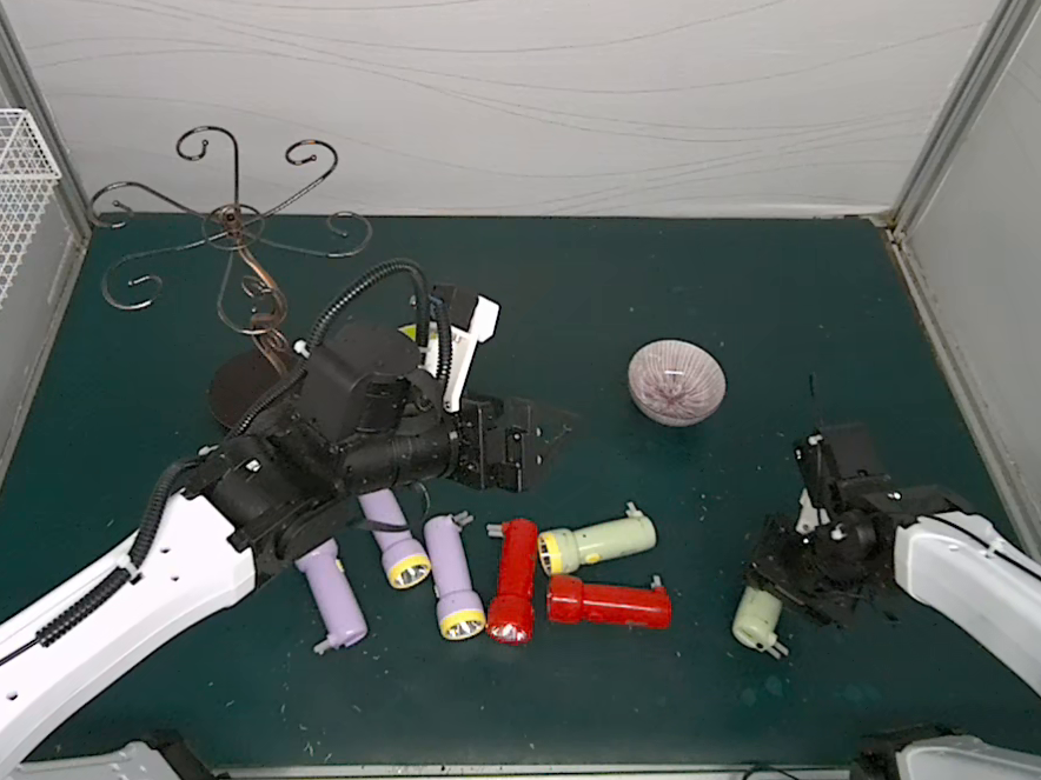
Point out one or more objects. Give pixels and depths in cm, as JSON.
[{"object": "red flashlight horizontal", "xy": [598, 606], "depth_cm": 84.7}, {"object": "copper wire jewelry stand", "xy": [318, 413], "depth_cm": 54.9}, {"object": "red flashlight upright", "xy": [512, 612], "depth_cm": 84.8}, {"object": "pink striped bowl", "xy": [681, 382], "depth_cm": 104.6}]
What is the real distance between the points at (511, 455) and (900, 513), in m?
0.289
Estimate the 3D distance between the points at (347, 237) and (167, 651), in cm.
38.6
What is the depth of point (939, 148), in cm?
114.7
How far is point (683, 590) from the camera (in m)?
0.894
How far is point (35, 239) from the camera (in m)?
0.779
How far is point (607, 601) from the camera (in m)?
0.845
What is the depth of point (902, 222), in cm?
125.2
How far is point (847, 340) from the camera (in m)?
1.109
